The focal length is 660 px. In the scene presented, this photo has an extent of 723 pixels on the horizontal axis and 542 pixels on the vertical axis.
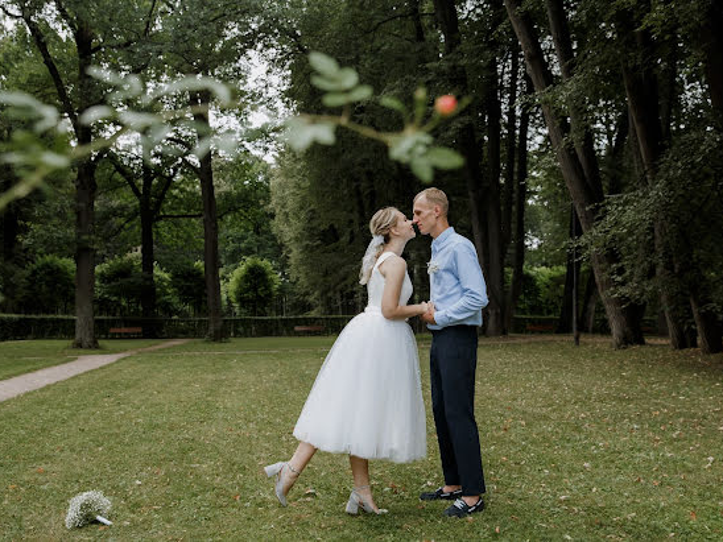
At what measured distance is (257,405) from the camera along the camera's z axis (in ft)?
31.9

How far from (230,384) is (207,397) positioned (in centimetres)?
161

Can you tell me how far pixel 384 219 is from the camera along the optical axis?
4.58 meters

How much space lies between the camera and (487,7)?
22.2m

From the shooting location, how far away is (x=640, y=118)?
1399 centimetres

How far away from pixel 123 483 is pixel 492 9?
1942 cm

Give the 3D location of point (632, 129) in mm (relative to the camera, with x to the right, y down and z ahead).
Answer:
(6221, -3239, 15274)

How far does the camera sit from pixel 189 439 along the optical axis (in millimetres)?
7393

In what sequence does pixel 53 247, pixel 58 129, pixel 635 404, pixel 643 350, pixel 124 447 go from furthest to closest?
pixel 53 247, pixel 643 350, pixel 635 404, pixel 124 447, pixel 58 129

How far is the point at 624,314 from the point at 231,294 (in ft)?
76.8

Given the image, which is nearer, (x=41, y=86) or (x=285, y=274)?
(x=41, y=86)

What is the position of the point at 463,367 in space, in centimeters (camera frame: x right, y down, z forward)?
(70, 66, 455)

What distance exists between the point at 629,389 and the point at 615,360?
4.32 metres

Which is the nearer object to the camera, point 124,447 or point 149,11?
point 124,447

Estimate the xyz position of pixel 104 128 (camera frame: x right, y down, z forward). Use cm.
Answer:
(-75, -41, 193)

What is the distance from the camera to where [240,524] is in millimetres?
4668

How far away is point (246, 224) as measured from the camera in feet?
111

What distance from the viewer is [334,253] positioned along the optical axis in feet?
87.7

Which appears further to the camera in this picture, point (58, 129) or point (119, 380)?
point (119, 380)

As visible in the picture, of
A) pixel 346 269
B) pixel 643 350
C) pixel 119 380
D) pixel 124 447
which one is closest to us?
pixel 124 447

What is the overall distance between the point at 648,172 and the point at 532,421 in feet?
23.9

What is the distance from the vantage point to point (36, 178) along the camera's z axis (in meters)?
0.69

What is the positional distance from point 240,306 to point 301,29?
55.0ft
